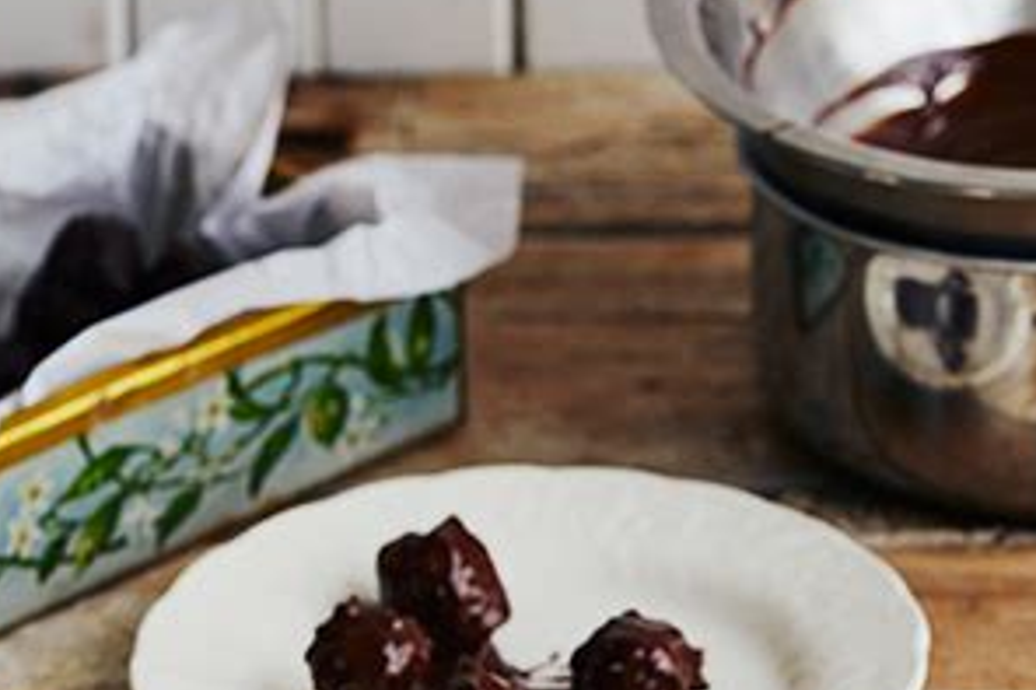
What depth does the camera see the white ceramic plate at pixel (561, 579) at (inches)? 56.6 in
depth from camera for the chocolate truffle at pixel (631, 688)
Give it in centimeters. 134.3 cm
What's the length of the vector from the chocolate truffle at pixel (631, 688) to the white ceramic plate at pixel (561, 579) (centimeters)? 10.0 cm
